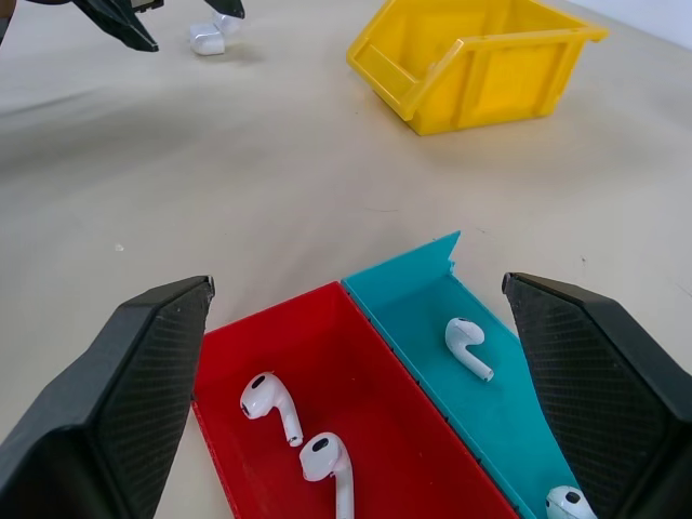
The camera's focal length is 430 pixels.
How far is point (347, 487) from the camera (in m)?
0.164
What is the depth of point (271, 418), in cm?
19.1
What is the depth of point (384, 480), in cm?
17.4
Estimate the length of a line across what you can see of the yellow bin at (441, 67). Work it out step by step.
True span: about 19.6 cm
Opposite edges: (354, 67), (572, 67)
Span in pixels = 572 - 354 = 218 px
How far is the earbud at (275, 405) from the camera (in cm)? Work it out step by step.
True span: about 2.7 cm
Opposite edges: (247, 387), (298, 421)
Span in pixels = sqrt((298 - 247)^2 + (421 - 387)^2) = 61 px
Distance from the camera = focal length * true span / span in pixels = 430 * 2.7 / 61 = 19.0 cm
